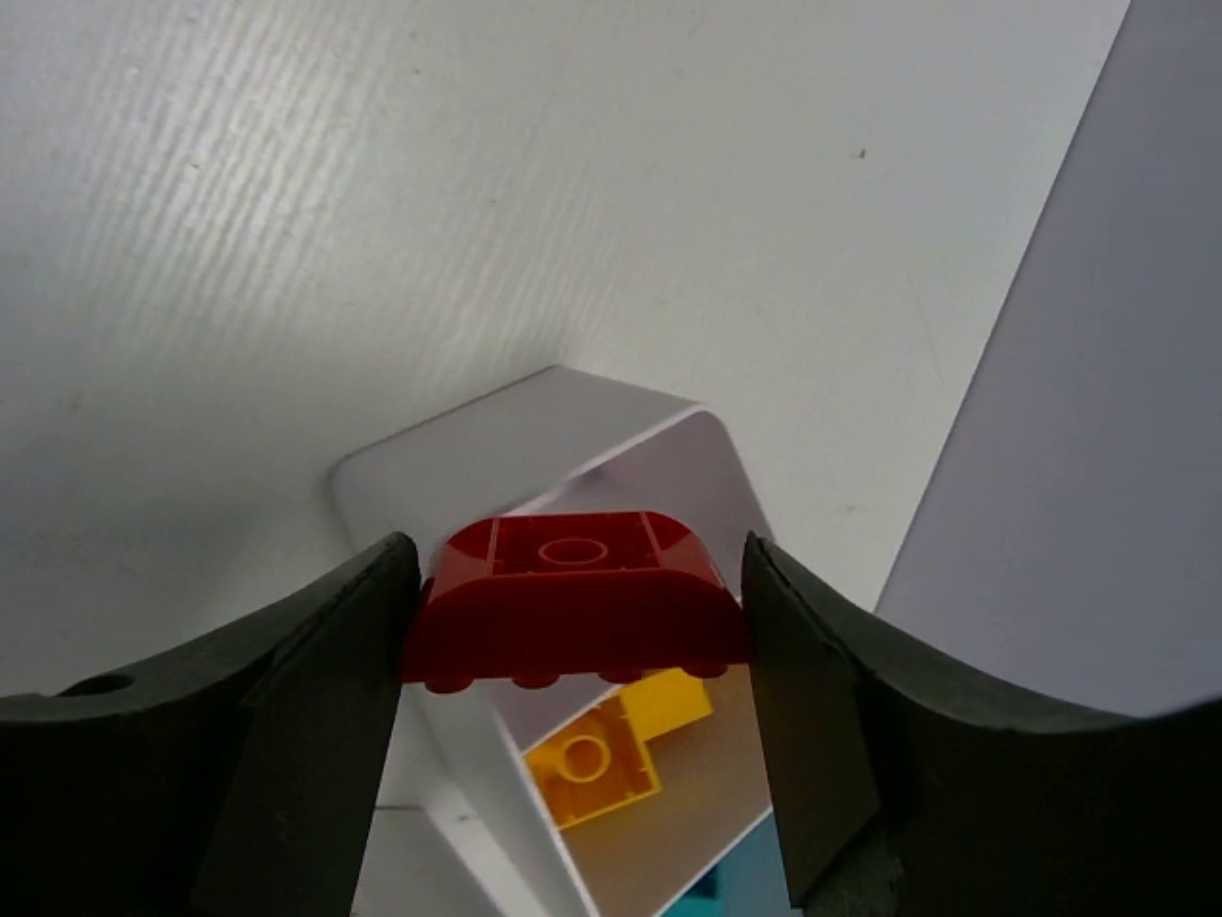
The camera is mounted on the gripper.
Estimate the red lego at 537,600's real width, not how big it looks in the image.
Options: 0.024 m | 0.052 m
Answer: 0.052 m
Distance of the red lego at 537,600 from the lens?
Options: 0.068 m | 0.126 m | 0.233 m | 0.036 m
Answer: 0.126 m
